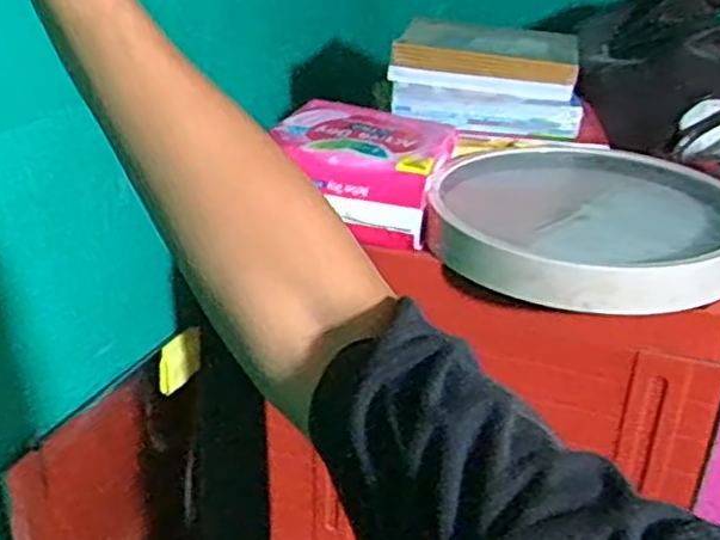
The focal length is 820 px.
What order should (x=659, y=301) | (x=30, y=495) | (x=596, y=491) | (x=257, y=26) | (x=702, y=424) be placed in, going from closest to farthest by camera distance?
(x=596, y=491), (x=659, y=301), (x=702, y=424), (x=257, y=26), (x=30, y=495)

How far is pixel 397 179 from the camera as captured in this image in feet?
2.468

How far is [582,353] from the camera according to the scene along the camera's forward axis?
74.7 cm

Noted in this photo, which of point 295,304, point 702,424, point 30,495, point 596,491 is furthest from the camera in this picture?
point 30,495

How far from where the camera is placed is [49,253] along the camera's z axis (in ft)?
2.534

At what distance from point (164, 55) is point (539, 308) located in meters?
0.467

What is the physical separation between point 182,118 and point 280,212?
0.188ft

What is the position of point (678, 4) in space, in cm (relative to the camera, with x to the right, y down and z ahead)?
(35.7, -29.8, 93.6)

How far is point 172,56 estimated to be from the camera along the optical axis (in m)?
0.349

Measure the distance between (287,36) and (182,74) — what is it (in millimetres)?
782

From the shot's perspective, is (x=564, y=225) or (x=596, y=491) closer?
(x=596, y=491)

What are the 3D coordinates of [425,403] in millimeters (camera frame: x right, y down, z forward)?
(24, 49, 305)

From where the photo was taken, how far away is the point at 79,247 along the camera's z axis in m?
0.783

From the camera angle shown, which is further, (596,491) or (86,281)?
(86,281)

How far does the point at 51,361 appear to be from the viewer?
2.704 feet

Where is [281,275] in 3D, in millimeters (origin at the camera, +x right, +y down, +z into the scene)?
(-34, 2, 352)

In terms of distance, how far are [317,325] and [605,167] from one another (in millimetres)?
597

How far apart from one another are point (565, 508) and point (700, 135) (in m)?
0.806

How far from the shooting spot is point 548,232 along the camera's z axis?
2.566 feet

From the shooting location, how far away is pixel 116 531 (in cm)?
126.9

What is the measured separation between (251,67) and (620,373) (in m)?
0.686

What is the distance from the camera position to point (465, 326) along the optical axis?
783 millimetres

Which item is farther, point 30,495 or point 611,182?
point 30,495
